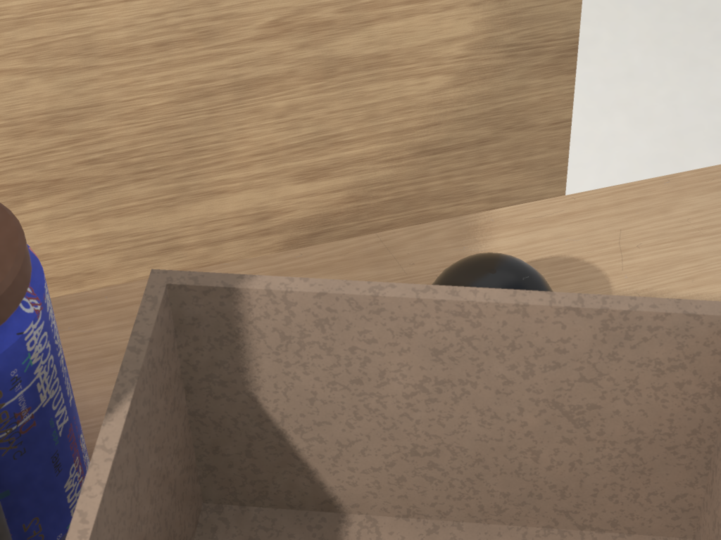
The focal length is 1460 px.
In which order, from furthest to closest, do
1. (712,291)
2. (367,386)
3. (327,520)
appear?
1. (712,291)
2. (327,520)
3. (367,386)

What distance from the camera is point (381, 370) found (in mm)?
503

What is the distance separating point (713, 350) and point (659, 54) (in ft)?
5.59

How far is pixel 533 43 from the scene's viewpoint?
3.183 ft

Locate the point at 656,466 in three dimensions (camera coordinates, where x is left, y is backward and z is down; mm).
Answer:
(-105, -520, 70)

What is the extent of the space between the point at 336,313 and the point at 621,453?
0.12 metres

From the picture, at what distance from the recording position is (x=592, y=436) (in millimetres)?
513

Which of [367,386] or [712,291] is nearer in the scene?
[367,386]

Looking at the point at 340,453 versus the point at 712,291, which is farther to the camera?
the point at 712,291

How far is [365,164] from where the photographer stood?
1002mm

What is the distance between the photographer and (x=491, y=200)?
1054 mm

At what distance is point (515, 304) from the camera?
18.66 inches

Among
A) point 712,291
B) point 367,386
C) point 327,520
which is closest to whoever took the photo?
point 367,386

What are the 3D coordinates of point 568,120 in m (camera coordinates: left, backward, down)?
(-0.145, -1.024, -0.105)

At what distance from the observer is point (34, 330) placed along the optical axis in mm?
490

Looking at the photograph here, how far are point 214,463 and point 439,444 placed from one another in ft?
0.28

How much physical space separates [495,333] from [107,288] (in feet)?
0.78

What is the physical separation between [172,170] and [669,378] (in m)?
0.53

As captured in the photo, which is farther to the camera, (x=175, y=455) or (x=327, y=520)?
(x=327, y=520)

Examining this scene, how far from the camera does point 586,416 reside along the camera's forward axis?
0.51 metres

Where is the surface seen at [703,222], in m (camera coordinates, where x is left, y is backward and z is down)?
(-0.160, -0.681, -0.022)

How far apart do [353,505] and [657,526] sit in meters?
0.11

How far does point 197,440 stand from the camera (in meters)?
0.54
